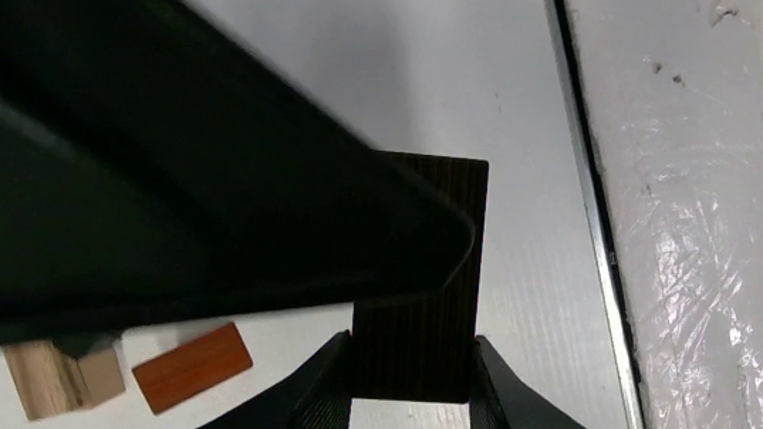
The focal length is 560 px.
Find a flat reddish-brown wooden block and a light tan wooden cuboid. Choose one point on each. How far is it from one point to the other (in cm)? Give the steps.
Flat reddish-brown wooden block: at (193, 367), depth ≈ 31.5 cm
Light tan wooden cuboid: at (63, 374), depth ≈ 30.5 cm
Gap across the image ≈ 6.9 cm
Depth gap = 31.5 - 30.5 = 1.0 cm
Distance = √(gap across the image² + depth gap²) = √(6.9² + 1.0²) = 7.0 cm
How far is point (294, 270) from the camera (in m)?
0.08
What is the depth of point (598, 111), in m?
0.28
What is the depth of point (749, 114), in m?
0.27
